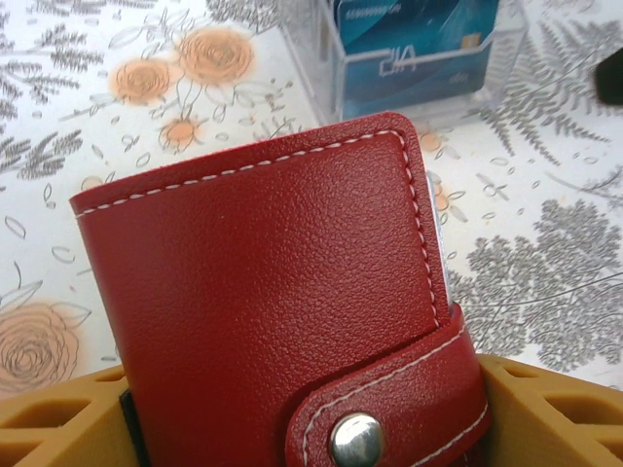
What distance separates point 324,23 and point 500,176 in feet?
0.404

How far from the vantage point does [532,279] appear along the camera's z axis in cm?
19.0

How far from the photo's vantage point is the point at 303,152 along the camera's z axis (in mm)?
63

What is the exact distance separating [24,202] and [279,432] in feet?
0.552

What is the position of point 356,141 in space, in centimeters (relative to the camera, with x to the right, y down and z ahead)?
(0.8, -1.6, 6.5)

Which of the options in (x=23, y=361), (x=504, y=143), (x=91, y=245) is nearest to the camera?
(x=91, y=245)

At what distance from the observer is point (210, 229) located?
2.43 inches

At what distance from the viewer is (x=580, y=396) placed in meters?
0.068

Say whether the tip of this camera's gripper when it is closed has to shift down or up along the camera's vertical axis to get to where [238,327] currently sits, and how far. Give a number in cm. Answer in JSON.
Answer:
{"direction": "up", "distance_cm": 2.0}

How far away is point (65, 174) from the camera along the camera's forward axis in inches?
6.96

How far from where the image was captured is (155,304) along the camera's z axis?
0.203 ft

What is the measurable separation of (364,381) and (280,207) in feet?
0.106

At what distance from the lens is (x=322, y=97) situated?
0.679 feet

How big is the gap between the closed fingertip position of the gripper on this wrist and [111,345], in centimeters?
10.2

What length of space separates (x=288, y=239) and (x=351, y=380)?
0.026 meters

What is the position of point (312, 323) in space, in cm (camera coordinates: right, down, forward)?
(0.1, 1.5, 6.5)

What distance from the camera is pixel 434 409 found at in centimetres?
6.7

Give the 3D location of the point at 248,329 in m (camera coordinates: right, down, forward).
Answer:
(-0.010, 0.016, 0.063)

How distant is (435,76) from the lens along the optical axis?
19.7 centimetres

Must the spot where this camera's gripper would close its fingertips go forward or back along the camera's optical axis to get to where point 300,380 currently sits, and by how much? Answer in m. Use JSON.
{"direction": "back", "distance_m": 0.029}

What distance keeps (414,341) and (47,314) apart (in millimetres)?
153

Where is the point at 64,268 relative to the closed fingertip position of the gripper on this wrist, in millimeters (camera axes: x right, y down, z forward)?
(-106, -20, 69)

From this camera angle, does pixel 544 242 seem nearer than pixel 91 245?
No

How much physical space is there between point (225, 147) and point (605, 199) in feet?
0.697

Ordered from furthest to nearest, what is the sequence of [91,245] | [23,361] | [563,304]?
1. [563,304]
2. [23,361]
3. [91,245]

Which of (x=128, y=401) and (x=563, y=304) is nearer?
(x=128, y=401)

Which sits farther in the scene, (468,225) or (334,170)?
(468,225)
